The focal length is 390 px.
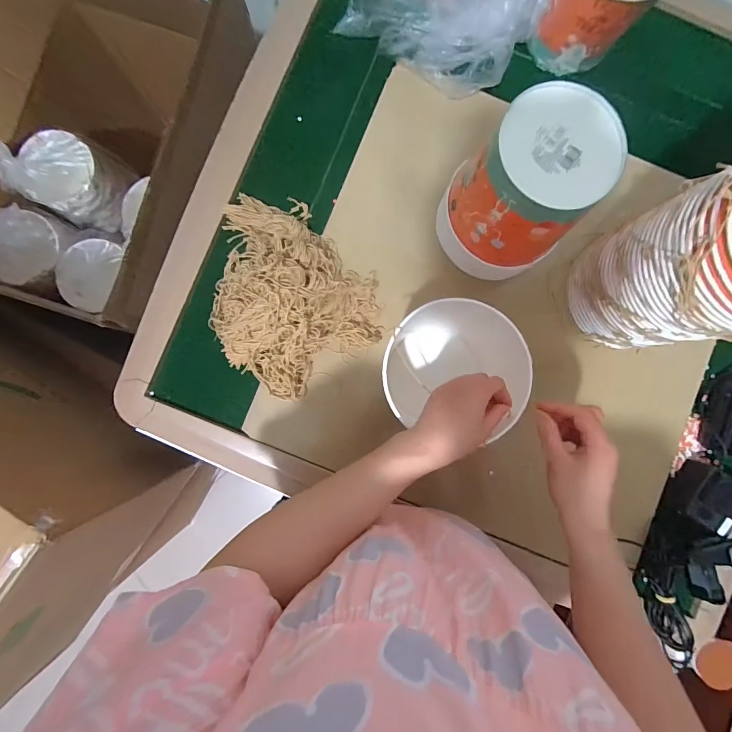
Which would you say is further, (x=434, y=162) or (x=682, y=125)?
(x=682, y=125)

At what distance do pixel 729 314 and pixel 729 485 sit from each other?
298 mm

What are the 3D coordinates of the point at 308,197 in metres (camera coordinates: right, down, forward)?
(-0.088, -0.257, 0.594)

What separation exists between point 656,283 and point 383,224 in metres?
0.35

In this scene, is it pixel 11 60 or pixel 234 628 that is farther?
pixel 11 60

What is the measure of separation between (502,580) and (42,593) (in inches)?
21.64

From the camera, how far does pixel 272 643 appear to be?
0.807 ft

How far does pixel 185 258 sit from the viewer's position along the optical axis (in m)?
0.56

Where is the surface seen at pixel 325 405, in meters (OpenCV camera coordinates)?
(-0.058, 0.057, 0.561)

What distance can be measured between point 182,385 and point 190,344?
0.193ft

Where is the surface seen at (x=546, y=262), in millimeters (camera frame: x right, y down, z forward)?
(264, -152, 571)

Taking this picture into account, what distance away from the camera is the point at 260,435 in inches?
21.53

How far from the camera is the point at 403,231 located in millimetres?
575

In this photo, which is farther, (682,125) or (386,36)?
(682,125)

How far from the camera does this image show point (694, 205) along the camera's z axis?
1.215 feet

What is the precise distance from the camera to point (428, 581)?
0.29 m

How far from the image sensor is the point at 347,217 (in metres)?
0.57

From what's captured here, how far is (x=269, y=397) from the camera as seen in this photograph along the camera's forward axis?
54.7cm

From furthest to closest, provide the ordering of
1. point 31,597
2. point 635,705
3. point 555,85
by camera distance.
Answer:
point 31,597 > point 555,85 > point 635,705

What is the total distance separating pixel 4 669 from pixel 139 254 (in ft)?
1.99

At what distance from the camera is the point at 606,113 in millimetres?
388

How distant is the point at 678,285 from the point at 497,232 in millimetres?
185

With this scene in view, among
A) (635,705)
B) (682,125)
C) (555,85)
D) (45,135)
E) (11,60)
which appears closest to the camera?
(635,705)
